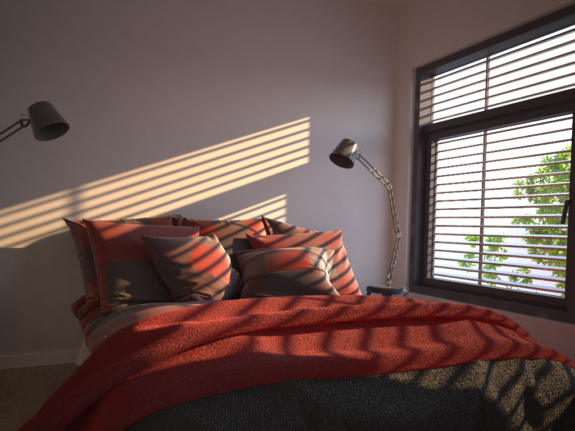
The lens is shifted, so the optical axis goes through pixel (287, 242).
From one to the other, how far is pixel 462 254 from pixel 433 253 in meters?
0.33

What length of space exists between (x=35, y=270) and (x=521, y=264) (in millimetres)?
3298

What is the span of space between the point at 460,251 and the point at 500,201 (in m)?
0.54

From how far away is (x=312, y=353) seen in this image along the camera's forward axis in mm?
1744

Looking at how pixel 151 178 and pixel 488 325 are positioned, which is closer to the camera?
pixel 488 325

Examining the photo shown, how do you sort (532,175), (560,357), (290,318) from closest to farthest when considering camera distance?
(290,318) < (560,357) < (532,175)

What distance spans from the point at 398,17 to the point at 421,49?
49 cm

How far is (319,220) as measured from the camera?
417 cm

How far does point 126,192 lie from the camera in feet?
11.4

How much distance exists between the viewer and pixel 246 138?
3857 millimetres

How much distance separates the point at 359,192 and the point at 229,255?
1503 mm

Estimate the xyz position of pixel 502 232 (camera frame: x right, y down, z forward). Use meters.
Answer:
(1.57, -0.07, 3.62)

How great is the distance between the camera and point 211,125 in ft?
12.2

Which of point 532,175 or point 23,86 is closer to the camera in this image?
point 23,86

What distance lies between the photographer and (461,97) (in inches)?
157

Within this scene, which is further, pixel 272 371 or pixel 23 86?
pixel 23 86

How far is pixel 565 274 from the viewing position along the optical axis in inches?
125

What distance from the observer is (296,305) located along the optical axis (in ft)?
7.26

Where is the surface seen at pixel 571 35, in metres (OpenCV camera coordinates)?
(1.81, -1.32, 3.16)

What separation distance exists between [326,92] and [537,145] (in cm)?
169

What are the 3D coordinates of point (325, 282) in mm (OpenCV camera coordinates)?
(222, 230, 2917)

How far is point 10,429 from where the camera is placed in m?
2.27

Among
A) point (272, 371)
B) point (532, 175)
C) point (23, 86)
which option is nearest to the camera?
point (272, 371)
